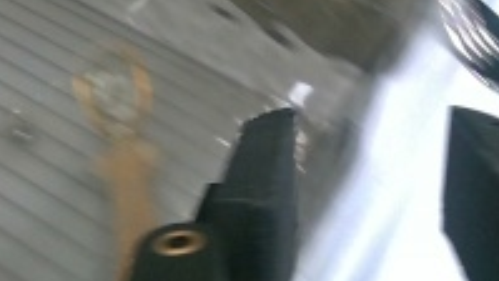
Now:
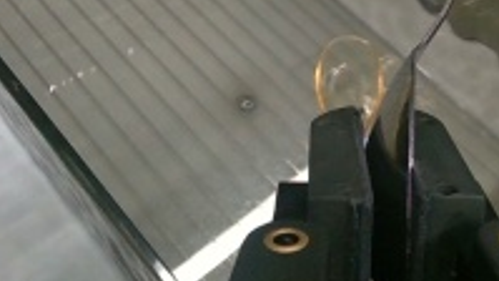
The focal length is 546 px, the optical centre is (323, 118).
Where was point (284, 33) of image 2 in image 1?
[54, 58]
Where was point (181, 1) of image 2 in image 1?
out of view
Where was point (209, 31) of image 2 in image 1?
out of view
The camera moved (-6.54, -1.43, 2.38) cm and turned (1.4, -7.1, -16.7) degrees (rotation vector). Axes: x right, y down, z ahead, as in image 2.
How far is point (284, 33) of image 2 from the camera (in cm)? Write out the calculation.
In image 1: (54, 58)
Lens distortion: small
Without the rotation = (54, 58) rotated by (-1.4, 7.1, 16.7) degrees = (158, 13)
Shift in x = 158 - 284 = -126 px
Pixels from centre = 158 - 323 = -165 px
Depth = (focal length × move right - pixels from centre × move ahead) / shift = (546 × (-6.54) - (-165) × 2.38) / (-126) = (-3570.84 - (-392.7)) / (-126) = -3178.14 / (-126) = 25.2 cm
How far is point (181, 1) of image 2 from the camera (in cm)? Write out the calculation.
In image 1: out of view, so can't triangulate
Estimated depth ≈ 25.1 cm
